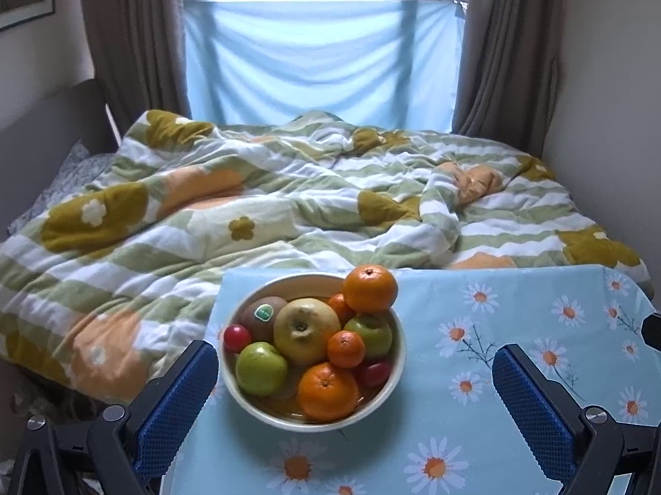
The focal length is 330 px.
Going straight to the red tomato at (236,337) from the top orange at (369,288), does the wrist move toward the image's right or left side? Answer in JSON. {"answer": "left"}
Sweeping the kiwi closer to the top orange at (369,288): fingers go on which side of the kiwi, left or right, in the camera view? Answer in JSON. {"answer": "left"}
